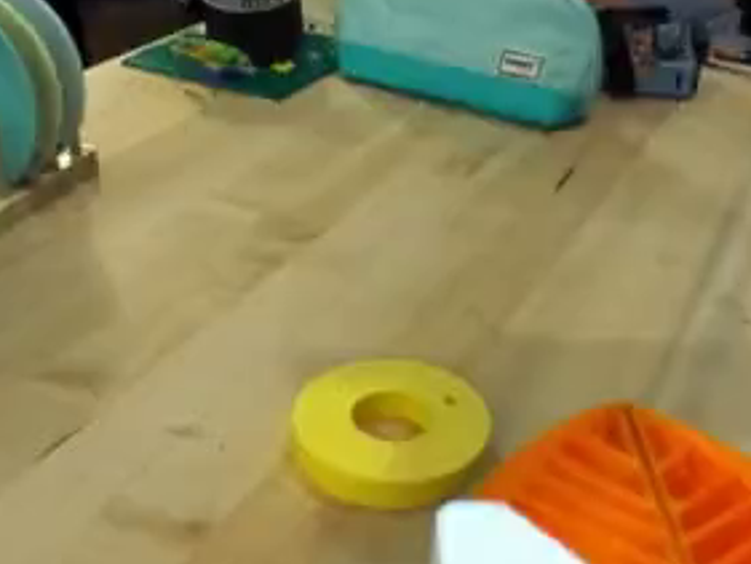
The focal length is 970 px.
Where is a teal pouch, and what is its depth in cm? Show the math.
Position in the image: (471, 38)
Opposite edges: (339, 2), (599, 67)
Apparent size = √((599 - 339)² + (67 - 2)²) = 268 px
Actual size ≈ 22.5 cm
Depth = focal length · actual size / apparent size = 970 · 22.5 / 268 = 81.4 cm
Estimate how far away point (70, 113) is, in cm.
60.2
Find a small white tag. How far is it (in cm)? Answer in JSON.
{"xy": [519, 65], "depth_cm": 74.8}
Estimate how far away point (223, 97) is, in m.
0.78
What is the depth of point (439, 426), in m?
0.43
